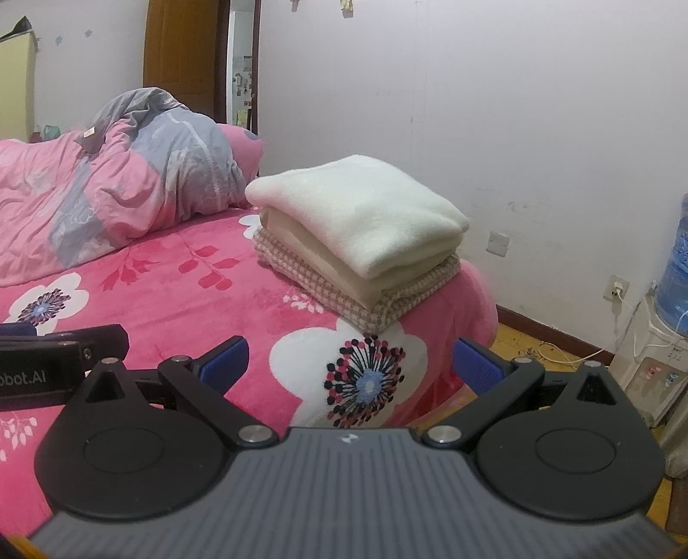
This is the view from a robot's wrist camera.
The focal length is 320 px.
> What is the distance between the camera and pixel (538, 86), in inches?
34.3
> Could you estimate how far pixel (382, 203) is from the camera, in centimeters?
40.3
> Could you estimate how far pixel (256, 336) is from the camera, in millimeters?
400
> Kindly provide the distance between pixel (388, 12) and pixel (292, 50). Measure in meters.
0.713
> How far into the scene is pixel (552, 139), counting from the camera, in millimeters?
916
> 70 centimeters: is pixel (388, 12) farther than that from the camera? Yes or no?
yes
